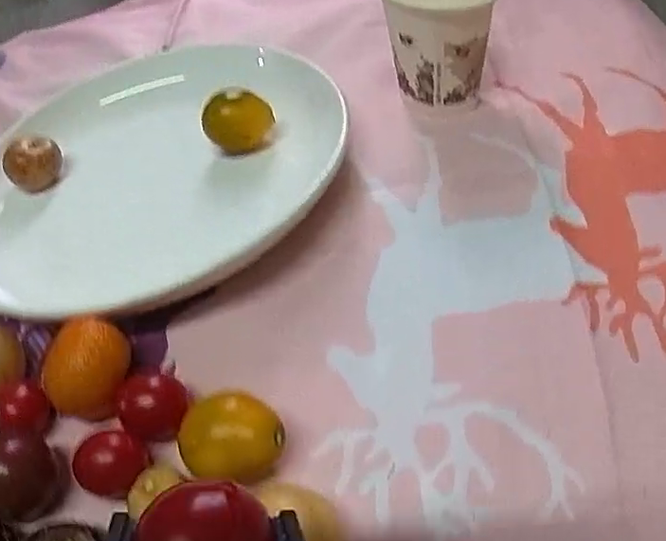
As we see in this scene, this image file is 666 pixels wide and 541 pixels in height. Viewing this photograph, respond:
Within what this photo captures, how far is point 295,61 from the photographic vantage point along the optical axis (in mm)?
375

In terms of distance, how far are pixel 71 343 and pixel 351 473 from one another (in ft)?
0.428

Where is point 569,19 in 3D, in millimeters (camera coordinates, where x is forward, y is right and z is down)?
(423, 201, -211)

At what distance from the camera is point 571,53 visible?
38.8 cm

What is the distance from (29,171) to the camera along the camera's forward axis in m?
0.347

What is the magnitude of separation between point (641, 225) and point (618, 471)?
0.131 meters

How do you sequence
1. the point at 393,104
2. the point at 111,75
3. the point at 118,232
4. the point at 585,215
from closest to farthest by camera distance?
the point at 585,215 → the point at 118,232 → the point at 393,104 → the point at 111,75

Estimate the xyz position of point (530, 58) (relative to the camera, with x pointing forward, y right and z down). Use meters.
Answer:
(0.392, 0.148, -0.157)

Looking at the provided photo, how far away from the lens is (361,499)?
212 mm

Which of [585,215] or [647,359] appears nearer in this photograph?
[647,359]

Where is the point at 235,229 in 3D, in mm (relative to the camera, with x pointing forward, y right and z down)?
(308, -51, -22)

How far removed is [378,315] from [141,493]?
13.1 centimetres

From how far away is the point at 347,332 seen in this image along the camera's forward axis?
264 mm

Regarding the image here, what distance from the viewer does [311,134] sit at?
346 millimetres

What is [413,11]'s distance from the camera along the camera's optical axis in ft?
0.991

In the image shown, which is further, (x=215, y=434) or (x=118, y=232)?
(x=118, y=232)

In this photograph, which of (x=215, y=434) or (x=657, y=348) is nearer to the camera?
(x=215, y=434)

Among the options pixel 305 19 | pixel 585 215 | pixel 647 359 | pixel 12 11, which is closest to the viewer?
pixel 647 359

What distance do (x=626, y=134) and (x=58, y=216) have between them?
0.357 meters

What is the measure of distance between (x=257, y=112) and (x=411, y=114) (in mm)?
98

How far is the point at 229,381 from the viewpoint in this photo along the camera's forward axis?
25.4 centimetres

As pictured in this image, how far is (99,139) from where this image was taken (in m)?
0.393

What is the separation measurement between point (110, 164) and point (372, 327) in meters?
0.219
